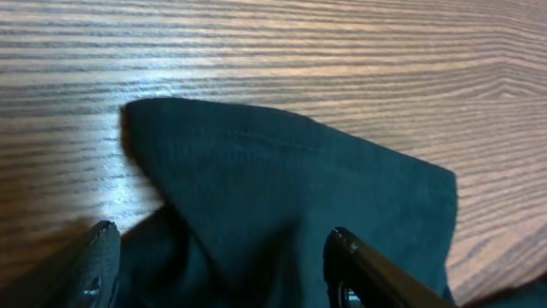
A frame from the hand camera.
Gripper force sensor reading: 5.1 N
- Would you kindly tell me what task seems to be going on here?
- The gripper seems to be handling a piece of dark fabric, perhaps to fold or straighten it.
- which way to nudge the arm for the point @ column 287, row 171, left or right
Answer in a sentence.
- In this image, the point @ column 287, row 171 sits on the gripper's right.
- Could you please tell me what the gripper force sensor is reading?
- The gripper force sensor is reading 5.1 N.
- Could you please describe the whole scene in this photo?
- A piece of dark blue-green fabric lies loosely on a brown surface with a striped wood-grain pattern. Two black gripper fingers reach in from the bottom edge over the cloth, and there is some more dark material at the bottom right.
